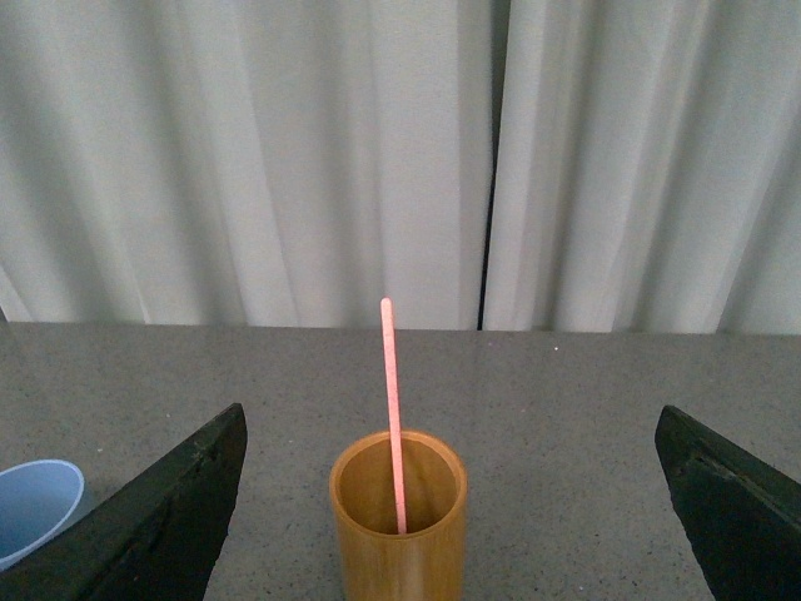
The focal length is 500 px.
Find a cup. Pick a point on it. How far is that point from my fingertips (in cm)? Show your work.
Where the fingertips would meet: at (440, 418), depth: about 10.0 cm
Cup: at (388, 566), depth: about 26.2 cm
Ahead = object depth - fingertip depth = 26.2 - 10.0 = 16.2 cm
Right of the fingertips: about -1.5 cm
Down from the fingertips: about 11.5 cm
Total distance = sqrt(ahead^2 + right^2 + down^2) = sqrt(16.2^2 + (-1.5)^2 + 11.5^2) = 19.9 cm
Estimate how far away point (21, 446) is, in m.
0.497
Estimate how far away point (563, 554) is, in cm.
38.1
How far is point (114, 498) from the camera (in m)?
0.072
